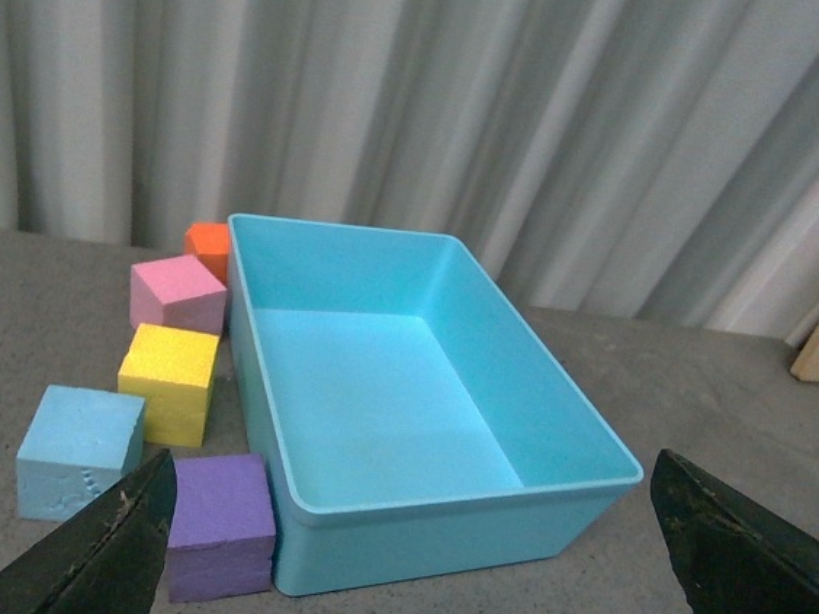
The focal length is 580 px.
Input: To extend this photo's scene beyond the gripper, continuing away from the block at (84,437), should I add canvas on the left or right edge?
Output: Right
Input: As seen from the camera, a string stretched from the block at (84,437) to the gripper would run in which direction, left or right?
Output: Right
